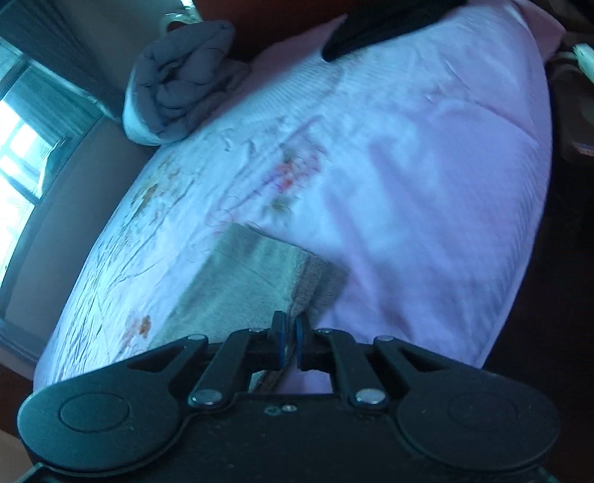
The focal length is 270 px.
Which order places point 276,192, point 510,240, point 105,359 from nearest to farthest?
point 510,240 < point 276,192 < point 105,359

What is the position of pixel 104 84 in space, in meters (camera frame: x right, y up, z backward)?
(-1.175, 1.056, -1.197)

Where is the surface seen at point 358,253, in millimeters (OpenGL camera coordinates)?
(46, -1, -185)

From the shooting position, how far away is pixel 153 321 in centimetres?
30.4

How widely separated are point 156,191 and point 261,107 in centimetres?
35.9

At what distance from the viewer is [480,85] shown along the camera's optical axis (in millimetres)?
194

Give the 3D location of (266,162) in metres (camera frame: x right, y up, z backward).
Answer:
(-0.032, 0.115, -0.344)

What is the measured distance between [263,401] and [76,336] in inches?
30.56

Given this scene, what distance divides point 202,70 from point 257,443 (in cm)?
100.8

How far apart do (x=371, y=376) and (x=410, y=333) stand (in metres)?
0.090

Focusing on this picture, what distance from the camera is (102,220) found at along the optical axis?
148.5 cm

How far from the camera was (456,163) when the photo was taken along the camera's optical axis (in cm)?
17.5

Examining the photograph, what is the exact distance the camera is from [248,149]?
41.3cm

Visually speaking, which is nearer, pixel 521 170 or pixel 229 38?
pixel 521 170

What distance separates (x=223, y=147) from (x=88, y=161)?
4.945 ft

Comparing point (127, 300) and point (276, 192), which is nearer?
point (276, 192)

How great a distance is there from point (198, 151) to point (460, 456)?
676 millimetres

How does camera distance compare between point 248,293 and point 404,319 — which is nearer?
point 404,319

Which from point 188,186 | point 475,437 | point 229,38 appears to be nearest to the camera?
point 475,437

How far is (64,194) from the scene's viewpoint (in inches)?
51.18

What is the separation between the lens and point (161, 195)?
603 millimetres

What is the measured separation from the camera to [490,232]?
14.0 centimetres

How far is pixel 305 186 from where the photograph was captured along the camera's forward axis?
271 mm
